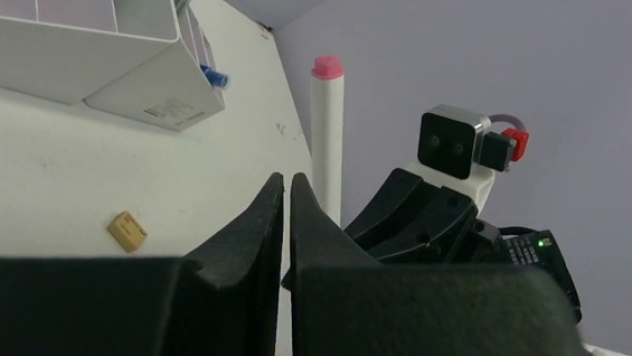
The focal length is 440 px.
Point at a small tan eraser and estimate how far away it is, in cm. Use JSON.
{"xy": [125, 228], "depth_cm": 39.8}
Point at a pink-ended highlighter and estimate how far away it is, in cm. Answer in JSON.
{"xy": [327, 75], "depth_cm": 17.7}
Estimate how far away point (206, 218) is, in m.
0.519
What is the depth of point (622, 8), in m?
0.714
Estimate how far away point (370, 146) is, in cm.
87.0
